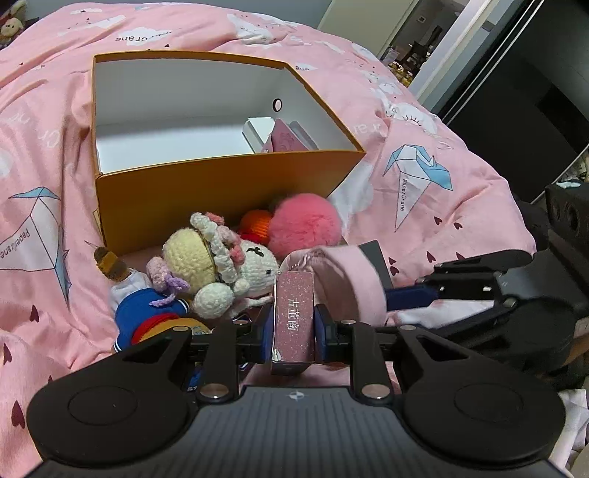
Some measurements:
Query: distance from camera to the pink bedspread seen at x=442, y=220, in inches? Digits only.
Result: 14.1
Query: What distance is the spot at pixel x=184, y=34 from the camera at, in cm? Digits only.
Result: 47.8
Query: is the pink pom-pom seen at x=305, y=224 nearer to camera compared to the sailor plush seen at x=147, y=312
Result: No
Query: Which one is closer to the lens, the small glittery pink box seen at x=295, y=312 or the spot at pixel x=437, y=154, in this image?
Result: small glittery pink box seen at x=295, y=312
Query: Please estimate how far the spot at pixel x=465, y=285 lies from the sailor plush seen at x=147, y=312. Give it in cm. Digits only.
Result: 23.1
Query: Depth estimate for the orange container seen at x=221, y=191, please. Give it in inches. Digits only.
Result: 9.4
